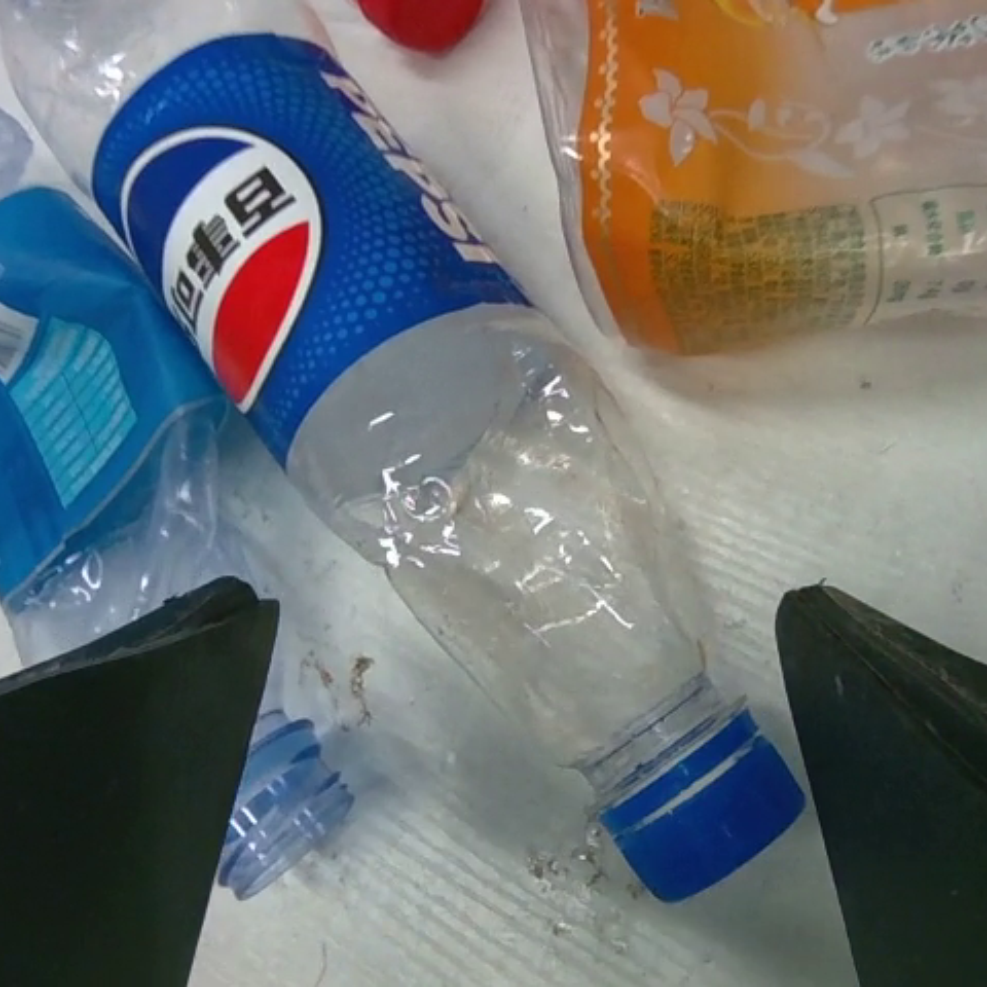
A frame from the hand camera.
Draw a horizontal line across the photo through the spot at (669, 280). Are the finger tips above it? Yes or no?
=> no
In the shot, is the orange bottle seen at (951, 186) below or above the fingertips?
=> above
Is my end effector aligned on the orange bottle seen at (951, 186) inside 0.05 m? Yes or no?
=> no
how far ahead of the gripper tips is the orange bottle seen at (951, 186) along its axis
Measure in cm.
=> about 3.6 cm
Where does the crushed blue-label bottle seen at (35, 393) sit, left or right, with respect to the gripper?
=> left
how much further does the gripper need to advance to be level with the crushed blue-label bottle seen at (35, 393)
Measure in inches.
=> about 2.6 in
